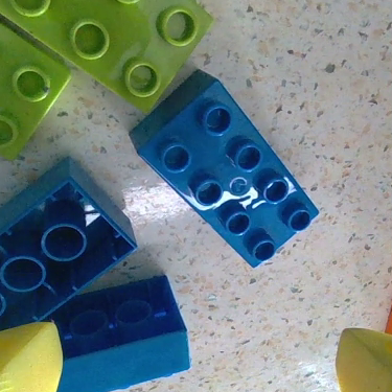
Q1. how wide would u say the blue brick seen at column 226, row 182 is
Tell me briefly.
A1. Probably around 3.1 centimeters.

Q2. Between the lime green bricks seen at column 2, row 61 and the blue brick seen at column 226, row 182, what's the distance? Tell me briefly.
A2. About 7.2 centimeters apart.

Q3. How long is the blue brick seen at column 226, row 182, as best you can tell? Tell me briefly.
A3. About 6.5 centimeters, I think.

